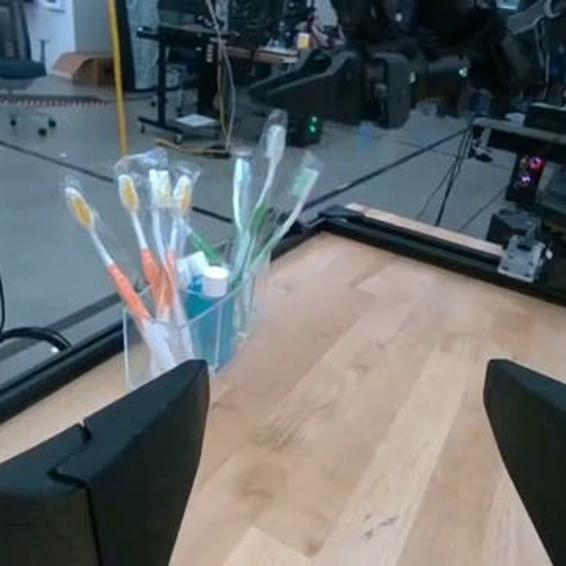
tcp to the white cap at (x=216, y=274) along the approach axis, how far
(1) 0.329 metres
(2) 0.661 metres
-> 1
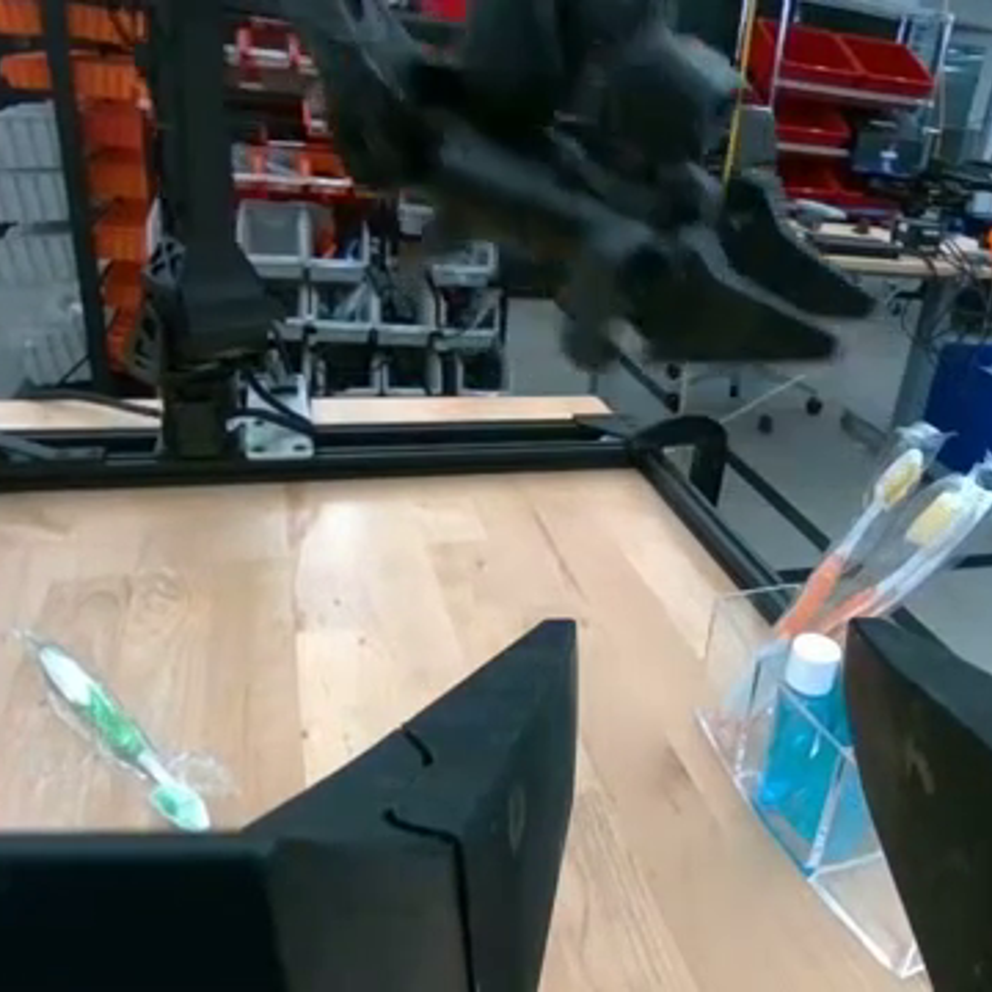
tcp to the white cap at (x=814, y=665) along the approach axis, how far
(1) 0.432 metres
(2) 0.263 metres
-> 2
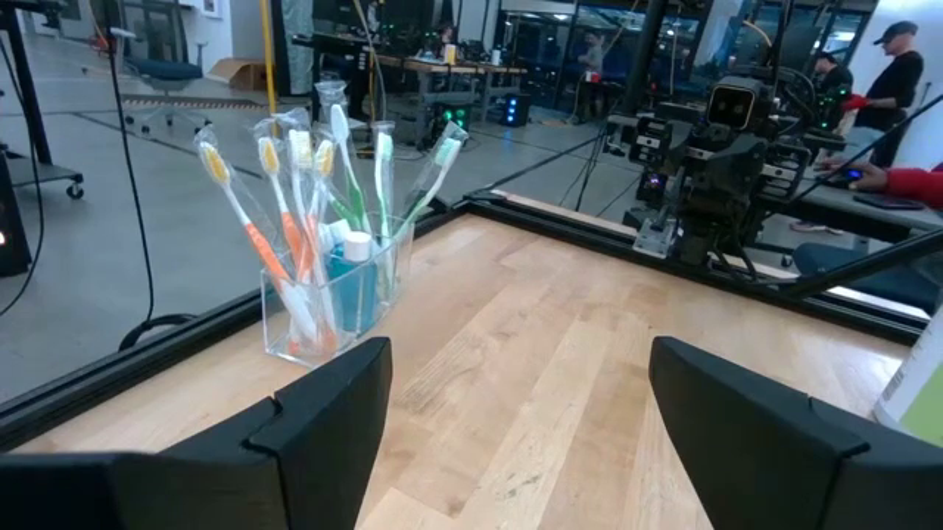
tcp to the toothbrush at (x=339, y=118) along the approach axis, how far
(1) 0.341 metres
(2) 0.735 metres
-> 1
